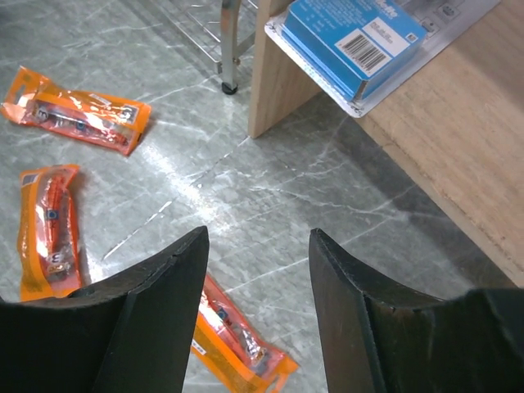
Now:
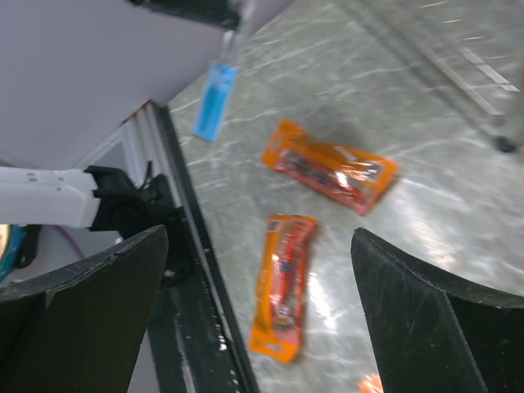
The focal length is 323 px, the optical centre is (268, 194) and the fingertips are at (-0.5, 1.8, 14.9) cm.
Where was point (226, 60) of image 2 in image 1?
out of view
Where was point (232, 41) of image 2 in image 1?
out of view
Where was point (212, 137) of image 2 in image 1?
out of view
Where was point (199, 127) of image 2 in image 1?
out of view
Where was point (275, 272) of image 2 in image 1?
[39, 223]
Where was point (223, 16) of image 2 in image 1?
out of view
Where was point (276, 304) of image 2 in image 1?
[46, 255]
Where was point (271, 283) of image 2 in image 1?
[36, 235]
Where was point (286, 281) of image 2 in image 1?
[55, 229]
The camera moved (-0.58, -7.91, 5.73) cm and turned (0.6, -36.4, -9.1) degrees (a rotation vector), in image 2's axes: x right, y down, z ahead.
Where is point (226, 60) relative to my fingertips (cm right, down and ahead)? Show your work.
Match in image 1: out of view, so can't triangulate
Estimated depth ≈ 27.6 cm
Right of the camera ≈ -3.6 cm
Down from the camera ≈ -11.6 cm
Offset = (right, down, depth) − fingertips = (-3.6, -11.6, 27.6) − (-0.5, 1.8, 14.9) = (-3.1, -13.4, 12.7) cm
Would closing now pinch that exact spot? no
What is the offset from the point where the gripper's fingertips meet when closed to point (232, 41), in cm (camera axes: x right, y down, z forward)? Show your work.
Match in image 1: out of view, so can't triangulate
Estimated depth ≈ 27.9 cm
Right of the camera ≈ -3.1 cm
Down from the camera ≈ -13.4 cm
Offset = (right, down, depth) − fingertips = (-3.1, -13.4, 27.9) − (-0.5, 1.8, 14.9) = (-2.6, -15.2, 13.0) cm
Would closing now pinch that exact spot? no
